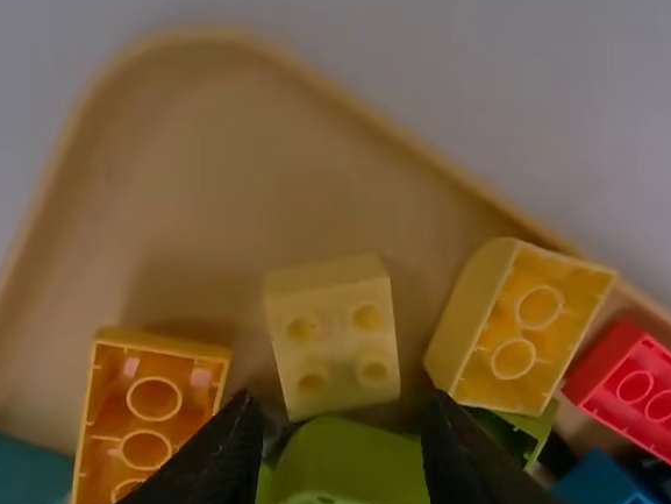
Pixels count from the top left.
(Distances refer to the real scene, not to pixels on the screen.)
Prompt: How long would a straight line from the point at (152, 90) to the point at (408, 33) be? Use a full sentence.
Response: The distance separating the point at (152, 90) and the point at (408, 33) is roughly 0.065 metres.

Prompt: Quick one: depth of the point at (168, 316)? Use a full sentence.
Response: The range from the camera to the point at (168, 316) is 0.130 metres.

Prompt: Determine the distance from the point at (168, 316) to the point at (326, 83). Use a full sentence.
Response: The estimated distance from the point at (326, 83) to the point at (168, 316) is 0.078 metres.

Prompt: How far is the point at (152, 90) from where the picture was taken? Use a full sentence.
Response: The point at (152, 90) sits 0.110 metres from the camera.

Prompt: camera to the point at (128, 90) distance pls
Use a full sentence.
Response: The depth at the point at (128, 90) is 0.109 metres.

